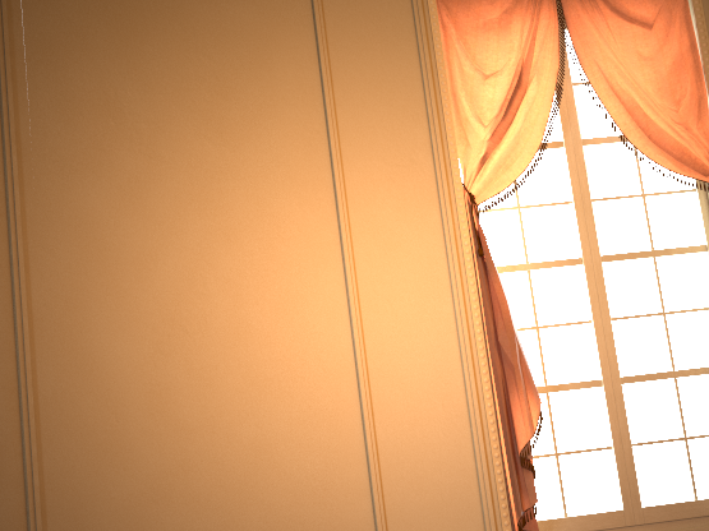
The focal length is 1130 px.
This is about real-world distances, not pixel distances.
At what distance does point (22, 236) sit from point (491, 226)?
2.40 meters

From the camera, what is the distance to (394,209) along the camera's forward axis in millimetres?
5330

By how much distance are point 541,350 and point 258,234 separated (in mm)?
1555

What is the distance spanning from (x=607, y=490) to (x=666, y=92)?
201 centimetres

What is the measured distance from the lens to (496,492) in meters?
5.12

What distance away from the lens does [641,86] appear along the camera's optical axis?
5699 millimetres

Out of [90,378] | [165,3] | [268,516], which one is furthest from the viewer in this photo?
[165,3]

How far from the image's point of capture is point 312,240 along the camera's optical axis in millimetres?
5116

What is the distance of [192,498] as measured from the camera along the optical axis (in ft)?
14.7

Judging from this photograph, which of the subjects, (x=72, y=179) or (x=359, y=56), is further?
(x=359, y=56)

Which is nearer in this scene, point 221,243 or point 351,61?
point 221,243

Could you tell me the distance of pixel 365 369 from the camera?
5048 millimetres

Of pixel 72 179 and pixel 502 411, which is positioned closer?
pixel 72 179

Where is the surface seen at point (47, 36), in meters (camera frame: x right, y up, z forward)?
(-1.21, 0.91, 4.57)

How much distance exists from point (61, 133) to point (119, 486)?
4.58ft

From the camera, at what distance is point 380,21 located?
5568 millimetres

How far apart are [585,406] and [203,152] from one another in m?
2.21

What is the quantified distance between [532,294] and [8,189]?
260 centimetres

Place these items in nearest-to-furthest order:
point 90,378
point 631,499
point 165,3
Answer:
1. point 90,378
2. point 165,3
3. point 631,499

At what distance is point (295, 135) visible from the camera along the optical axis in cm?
522

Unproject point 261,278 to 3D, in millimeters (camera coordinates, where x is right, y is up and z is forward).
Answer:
(-404, -60, 4940)

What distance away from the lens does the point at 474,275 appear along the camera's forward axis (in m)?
5.36

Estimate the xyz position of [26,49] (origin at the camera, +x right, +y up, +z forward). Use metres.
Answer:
(-1.27, 0.84, 4.48)
